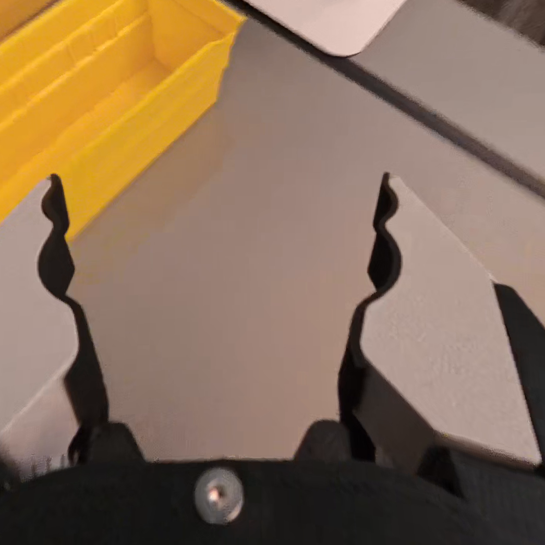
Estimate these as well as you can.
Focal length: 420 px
Query: Need to know the nearer one: the spot at pixel (474, 37) or the spot at pixel (543, 28).
Result: The spot at pixel (474, 37).
Query: Which is farther from the spot the photo was taken from, the spot at pixel (274, 353) or the spot at pixel (532, 148)?
Result: The spot at pixel (532, 148).
Query: How far is the spot at pixel (262, 289) from me, looking through this camera?
Result: 34.0 cm.
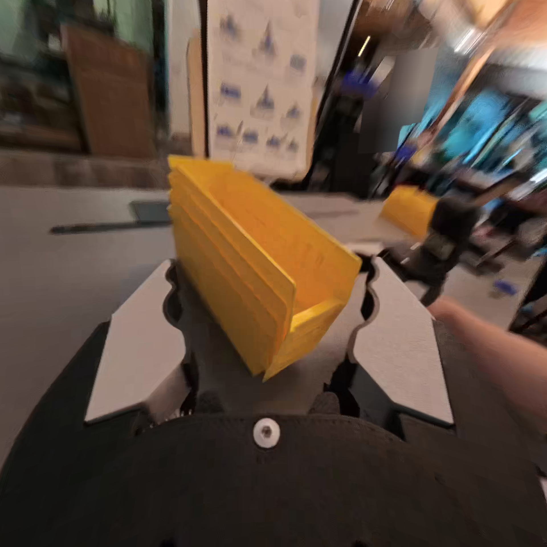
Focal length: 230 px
Query: Need to know the nearer one: the spot at pixel (491, 14) or the spot at pixel (112, 61).
Result: The spot at pixel (112, 61).
Query: Which is farther from the spot the photo was taken from, the spot at pixel (265, 220) or the spot at pixel (459, 9)?
Result: The spot at pixel (459, 9).
Query: How far is the spot at pixel (326, 50) from me, looking through this camera?
Result: 448.2 cm.
